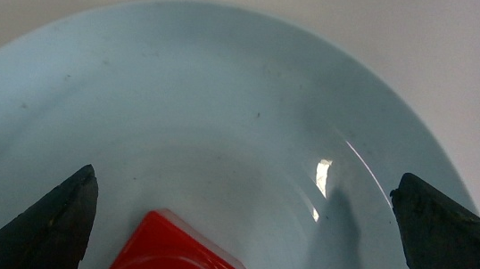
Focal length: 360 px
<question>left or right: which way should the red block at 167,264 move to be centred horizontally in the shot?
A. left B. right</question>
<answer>B.</answer>
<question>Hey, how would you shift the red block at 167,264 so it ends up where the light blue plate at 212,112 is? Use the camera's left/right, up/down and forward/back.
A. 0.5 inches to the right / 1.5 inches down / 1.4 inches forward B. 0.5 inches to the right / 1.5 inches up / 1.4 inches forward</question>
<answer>B.</answer>
